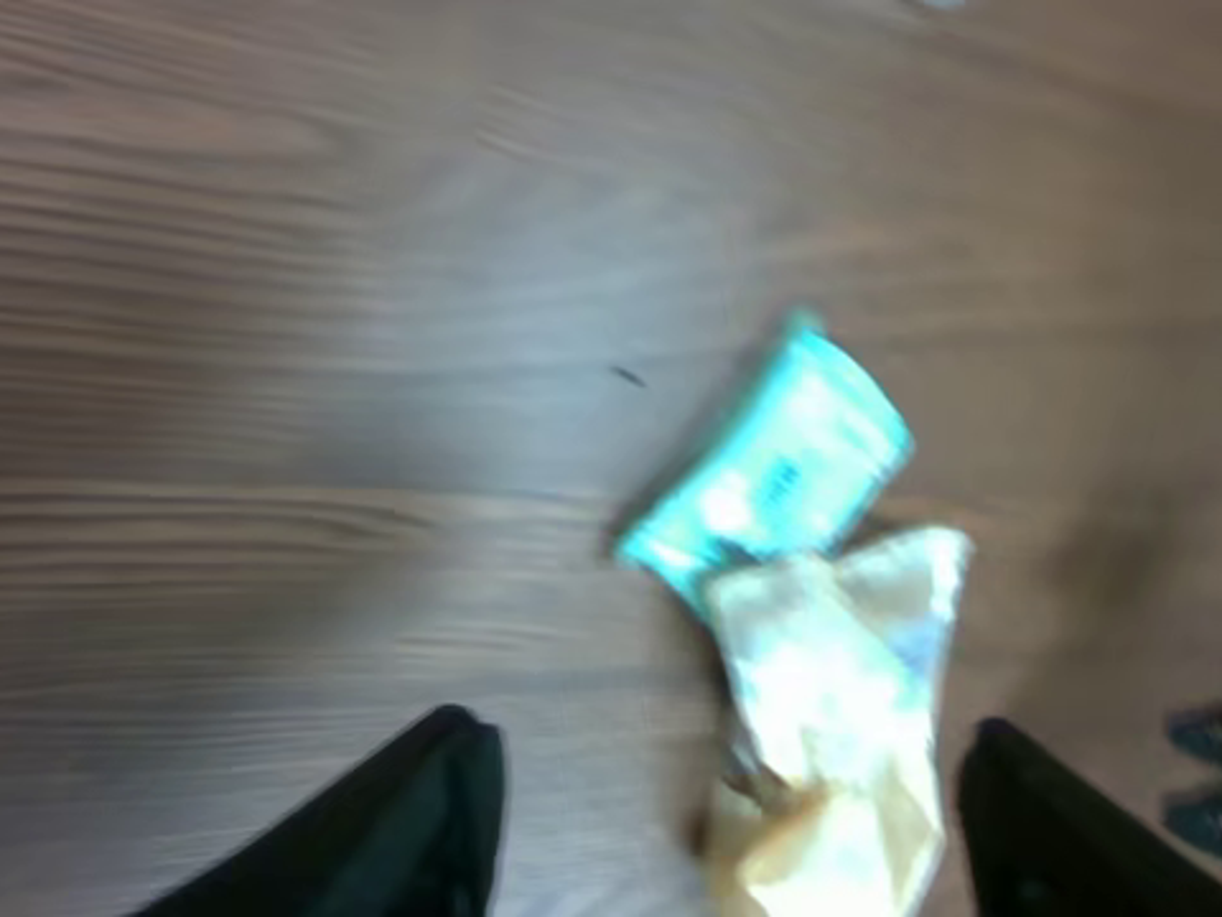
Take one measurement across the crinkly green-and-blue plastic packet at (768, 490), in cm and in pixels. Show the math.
Real size ≈ 11.9 cm
Endpoints: (685, 600), (862, 370)
Apparent size = √((862 − 685)² + (600 − 370)²) = 290 px
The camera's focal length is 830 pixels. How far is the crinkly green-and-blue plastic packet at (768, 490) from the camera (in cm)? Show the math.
Depth = focal length × real size ÷ apparent size = 830 × 11.9 ÷ 290 = 34.1 cm
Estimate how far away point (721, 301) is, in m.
0.338
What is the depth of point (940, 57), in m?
0.372
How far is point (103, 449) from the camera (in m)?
0.259
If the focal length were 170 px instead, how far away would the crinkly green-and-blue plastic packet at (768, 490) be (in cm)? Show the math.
Depth = focal length × real size ÷ apparent size = 170 × 11.9 ÷ 290 = 7.0 cm
